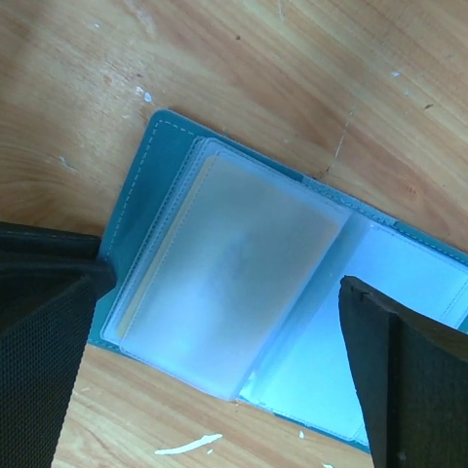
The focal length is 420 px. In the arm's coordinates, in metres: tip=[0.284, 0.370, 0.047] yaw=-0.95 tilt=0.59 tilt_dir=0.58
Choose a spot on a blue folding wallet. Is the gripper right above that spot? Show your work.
Blue folding wallet: pixel (235, 241)
Where the gripper would land: (216, 272)
Gap right in the image ≈ 0.007 m
Gap up in the image ≈ 0.013 m
Image right, in the arm's axes = (cos(yaw), sin(yaw)) = (cos(-0.95), sin(-0.95)) = (0.582, -0.813)
Image up, in the arm's axes = (-sin(yaw), cos(yaw)) = (0.813, 0.582)
Move = gap right * image right + gap up * image up = 0.007 * (0.582, -0.813) + 0.013 * (0.813, 0.582) = (0.015, 0.002) m
Target = tip + move = (0.284, 0.370) + (0.015, 0.002) = (0.299, 0.372) m
Distance to move = sqrt(0.015^2 + 0.002^2) = 0.015 m
Lined up (within 0.02 m)? 0.015 < 0.02, so yes
